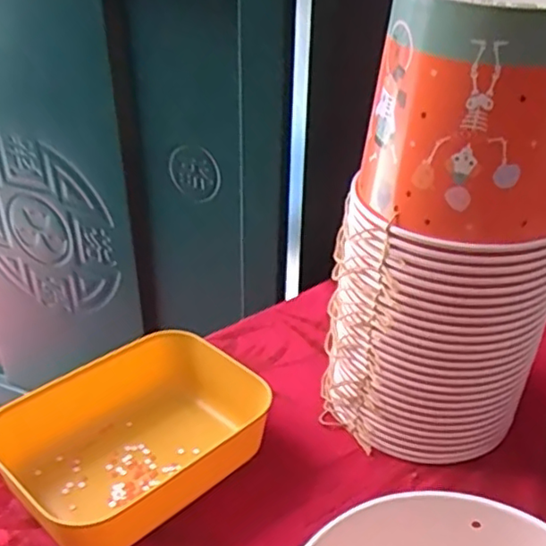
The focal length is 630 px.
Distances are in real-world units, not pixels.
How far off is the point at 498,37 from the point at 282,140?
353 millimetres

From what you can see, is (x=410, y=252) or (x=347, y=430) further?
(x=347, y=430)

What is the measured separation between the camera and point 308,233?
797 mm

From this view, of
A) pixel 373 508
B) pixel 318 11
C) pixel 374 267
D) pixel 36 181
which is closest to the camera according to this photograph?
pixel 373 508

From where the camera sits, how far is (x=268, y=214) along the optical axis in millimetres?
740

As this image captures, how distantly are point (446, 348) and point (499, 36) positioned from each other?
0.21 metres

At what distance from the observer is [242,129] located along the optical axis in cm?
69.6

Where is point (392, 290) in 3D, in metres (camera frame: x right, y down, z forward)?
(0.083, 0.013, 0.435)

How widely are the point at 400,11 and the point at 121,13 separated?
40.7 cm

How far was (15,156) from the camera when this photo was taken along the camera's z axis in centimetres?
89.2

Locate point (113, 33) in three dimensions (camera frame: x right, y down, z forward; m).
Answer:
(-0.178, -0.264, 0.751)

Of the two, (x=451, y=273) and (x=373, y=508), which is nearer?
(x=373, y=508)

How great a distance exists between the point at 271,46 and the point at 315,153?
0.458 ft

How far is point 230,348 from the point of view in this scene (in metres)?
0.65

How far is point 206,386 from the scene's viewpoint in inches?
22.00

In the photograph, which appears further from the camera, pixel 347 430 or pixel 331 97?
pixel 331 97

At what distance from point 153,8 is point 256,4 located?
0.12 m

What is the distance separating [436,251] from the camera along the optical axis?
42.0 centimetres

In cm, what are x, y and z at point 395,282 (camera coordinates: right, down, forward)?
(8.5, 0.7, 43.4)

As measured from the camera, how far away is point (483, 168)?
38.4 centimetres

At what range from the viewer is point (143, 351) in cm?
53.7

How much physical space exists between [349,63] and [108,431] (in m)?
0.46

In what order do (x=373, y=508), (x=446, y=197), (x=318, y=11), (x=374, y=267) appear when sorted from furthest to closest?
(x=318, y=11), (x=374, y=267), (x=446, y=197), (x=373, y=508)
